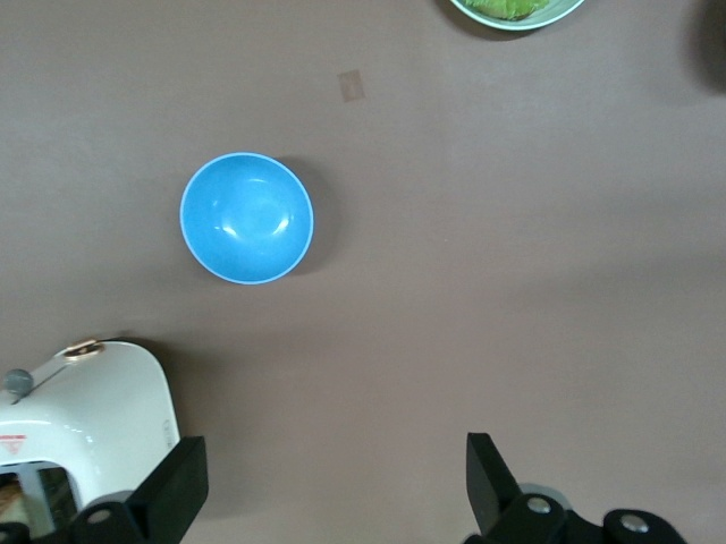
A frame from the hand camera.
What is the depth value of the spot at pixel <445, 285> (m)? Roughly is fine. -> 0.53 metres.
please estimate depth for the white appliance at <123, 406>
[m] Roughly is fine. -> 0.44 metres.
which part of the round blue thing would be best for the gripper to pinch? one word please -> rim
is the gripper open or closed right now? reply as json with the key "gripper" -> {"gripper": "open"}
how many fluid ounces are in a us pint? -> there are 16 us fluid ounces in a us pint.
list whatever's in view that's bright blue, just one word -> bowl
